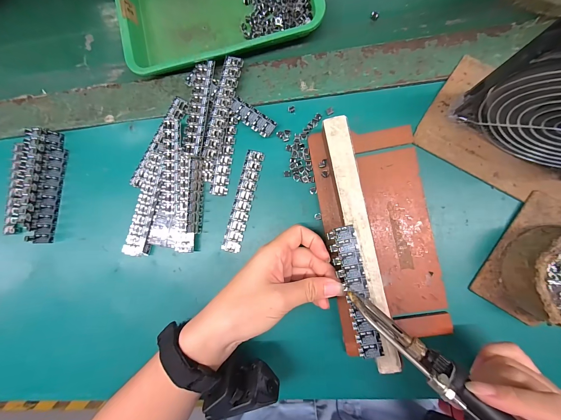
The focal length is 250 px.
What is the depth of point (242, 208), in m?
0.26
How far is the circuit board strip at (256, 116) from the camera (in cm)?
26.0
